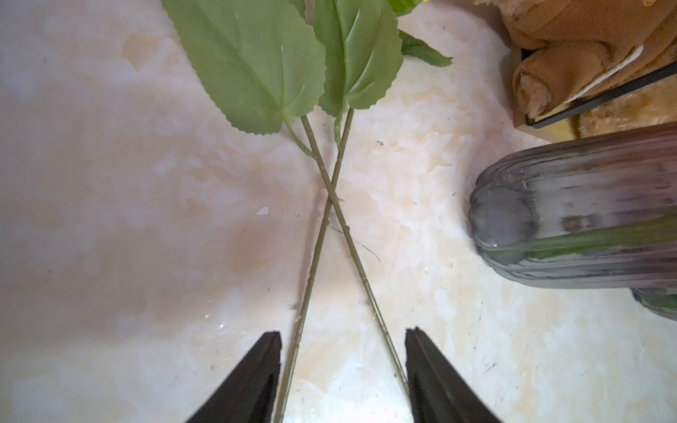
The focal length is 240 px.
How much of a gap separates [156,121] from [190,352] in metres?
0.121

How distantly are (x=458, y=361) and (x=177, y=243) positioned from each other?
0.686 feet

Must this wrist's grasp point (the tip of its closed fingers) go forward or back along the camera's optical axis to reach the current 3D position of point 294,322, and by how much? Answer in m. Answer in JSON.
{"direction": "forward", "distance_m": 0.051}

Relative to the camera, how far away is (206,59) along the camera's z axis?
13.1 cm

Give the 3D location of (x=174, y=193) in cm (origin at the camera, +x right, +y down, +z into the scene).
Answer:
(-9.4, -0.8, 13.3)

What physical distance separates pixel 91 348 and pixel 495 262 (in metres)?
0.254

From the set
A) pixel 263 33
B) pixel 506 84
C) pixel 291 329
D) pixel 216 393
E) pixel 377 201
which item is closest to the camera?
pixel 216 393

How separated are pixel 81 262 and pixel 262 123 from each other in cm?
11.2

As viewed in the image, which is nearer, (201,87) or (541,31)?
(201,87)

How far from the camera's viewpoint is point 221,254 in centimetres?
13.7

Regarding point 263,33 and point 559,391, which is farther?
point 559,391

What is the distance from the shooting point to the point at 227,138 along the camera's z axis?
5.77 inches

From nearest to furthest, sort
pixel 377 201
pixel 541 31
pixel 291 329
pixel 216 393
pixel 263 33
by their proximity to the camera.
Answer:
pixel 216 393 → pixel 263 33 → pixel 291 329 → pixel 377 201 → pixel 541 31

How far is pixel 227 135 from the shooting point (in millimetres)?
147

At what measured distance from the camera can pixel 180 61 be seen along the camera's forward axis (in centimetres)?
14.3

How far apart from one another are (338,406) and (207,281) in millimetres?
108

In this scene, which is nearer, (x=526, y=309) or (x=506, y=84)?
(x=526, y=309)

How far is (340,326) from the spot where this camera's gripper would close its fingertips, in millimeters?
63

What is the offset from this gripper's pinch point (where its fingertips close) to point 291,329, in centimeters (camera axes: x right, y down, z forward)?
(-3.1, 1.8, 4.9)

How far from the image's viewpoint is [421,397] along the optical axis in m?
0.081

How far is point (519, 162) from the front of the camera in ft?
0.570

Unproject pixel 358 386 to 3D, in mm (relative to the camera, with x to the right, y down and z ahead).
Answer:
(10, 108, 154)

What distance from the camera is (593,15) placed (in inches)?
7.30

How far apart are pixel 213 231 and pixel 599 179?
0.217 metres

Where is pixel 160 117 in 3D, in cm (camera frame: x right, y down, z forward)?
(-10.4, -4.9, 13.5)

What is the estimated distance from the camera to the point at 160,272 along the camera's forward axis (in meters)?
0.126

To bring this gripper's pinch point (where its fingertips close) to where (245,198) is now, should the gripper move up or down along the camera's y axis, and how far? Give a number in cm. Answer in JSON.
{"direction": "up", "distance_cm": 5.6}
